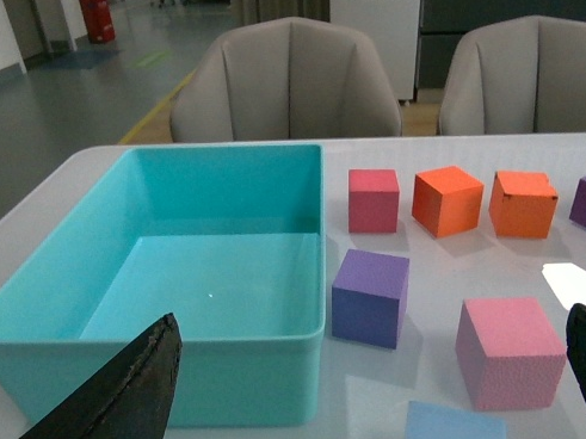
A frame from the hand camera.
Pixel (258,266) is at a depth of 526 mm.
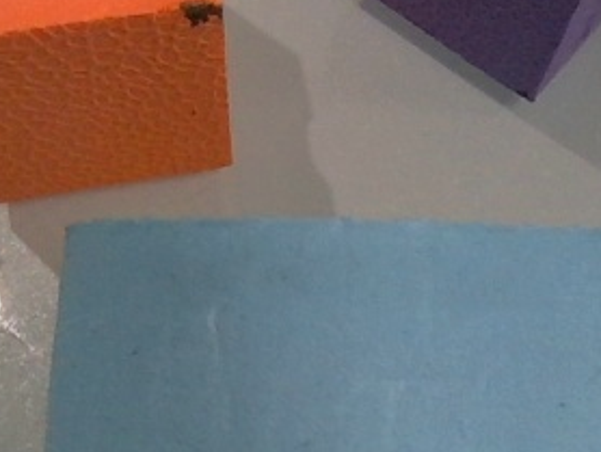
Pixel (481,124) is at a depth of 223 mm.
